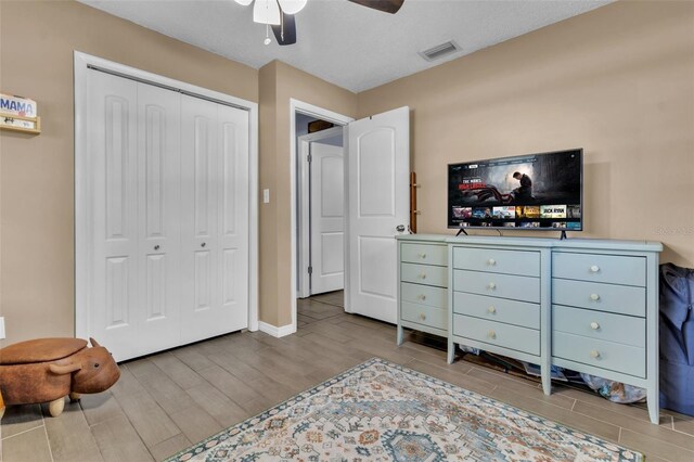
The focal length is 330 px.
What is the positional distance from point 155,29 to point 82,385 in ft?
8.25

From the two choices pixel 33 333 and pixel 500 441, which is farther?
pixel 33 333

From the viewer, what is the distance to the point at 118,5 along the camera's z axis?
7.48ft

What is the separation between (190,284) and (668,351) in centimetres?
333

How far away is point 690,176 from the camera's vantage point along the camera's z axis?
79.4 inches

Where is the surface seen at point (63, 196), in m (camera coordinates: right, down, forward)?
(-1.87, -0.23, 2.19)

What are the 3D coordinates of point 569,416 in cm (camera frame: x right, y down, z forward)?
(123, 103, 183)

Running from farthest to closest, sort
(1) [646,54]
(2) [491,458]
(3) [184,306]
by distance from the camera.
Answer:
(3) [184,306]
(1) [646,54]
(2) [491,458]

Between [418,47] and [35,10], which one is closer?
[35,10]

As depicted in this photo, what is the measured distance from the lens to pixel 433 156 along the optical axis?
3240 mm

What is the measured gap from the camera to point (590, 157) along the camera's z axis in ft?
7.74

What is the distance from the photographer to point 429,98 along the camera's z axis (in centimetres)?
325

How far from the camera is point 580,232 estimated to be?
95.2 inches

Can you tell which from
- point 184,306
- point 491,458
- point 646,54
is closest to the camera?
point 491,458

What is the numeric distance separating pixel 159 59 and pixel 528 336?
3.36 meters

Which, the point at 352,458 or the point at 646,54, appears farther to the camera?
the point at 646,54

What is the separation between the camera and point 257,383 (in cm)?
221

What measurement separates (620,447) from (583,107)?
2.12m

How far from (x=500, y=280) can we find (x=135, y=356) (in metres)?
2.76

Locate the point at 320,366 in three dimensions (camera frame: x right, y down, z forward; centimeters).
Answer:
(-20, 100, 247)

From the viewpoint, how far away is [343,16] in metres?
2.39

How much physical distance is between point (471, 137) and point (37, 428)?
11.5 feet

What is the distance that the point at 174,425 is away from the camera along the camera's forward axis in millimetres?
1763
